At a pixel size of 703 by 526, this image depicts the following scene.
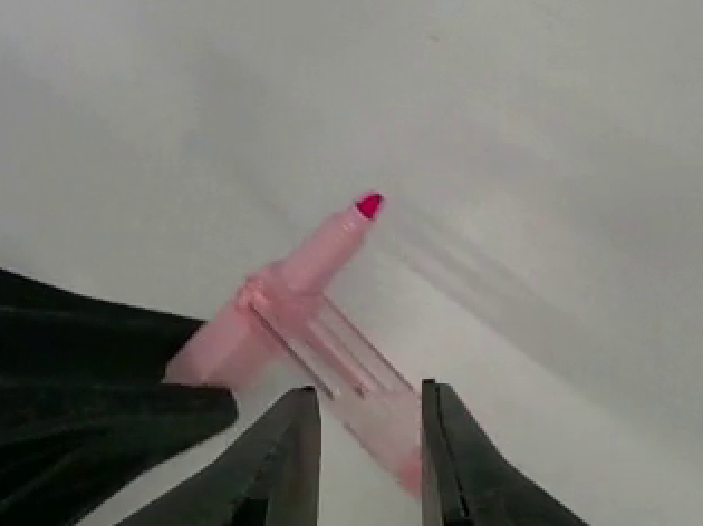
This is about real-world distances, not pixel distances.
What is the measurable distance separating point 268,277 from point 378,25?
0.114 meters

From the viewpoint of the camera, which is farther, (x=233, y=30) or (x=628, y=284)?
(x=233, y=30)

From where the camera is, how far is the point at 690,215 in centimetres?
23.4

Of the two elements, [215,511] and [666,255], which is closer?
[215,511]

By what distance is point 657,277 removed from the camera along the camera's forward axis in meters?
0.236

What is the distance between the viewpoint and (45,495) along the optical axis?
0.221 meters

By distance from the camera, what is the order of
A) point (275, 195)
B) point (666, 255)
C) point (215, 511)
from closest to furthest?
point (215, 511), point (666, 255), point (275, 195)

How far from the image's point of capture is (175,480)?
0.994 ft

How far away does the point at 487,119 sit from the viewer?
10.53 inches

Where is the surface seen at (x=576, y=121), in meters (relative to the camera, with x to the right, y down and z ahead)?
(0.065, -0.041, 0.253)

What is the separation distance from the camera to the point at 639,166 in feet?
0.796

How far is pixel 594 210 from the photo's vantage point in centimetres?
24.7

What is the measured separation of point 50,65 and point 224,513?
1.023 feet

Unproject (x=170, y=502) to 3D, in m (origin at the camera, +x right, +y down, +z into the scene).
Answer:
(-0.020, 0.026, 0.097)

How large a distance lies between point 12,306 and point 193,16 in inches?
6.34

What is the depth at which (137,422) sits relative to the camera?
21.5 centimetres

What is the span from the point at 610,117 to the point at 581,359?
0.228 ft

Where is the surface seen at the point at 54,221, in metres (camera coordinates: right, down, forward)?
(-0.115, -0.016, 0.351)

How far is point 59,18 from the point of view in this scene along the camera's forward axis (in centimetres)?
36.5

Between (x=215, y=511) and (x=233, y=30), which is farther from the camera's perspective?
(x=233, y=30)

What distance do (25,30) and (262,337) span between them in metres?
0.224

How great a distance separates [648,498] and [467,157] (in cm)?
11.2

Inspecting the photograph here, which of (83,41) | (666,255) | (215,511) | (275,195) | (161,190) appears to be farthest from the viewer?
(83,41)
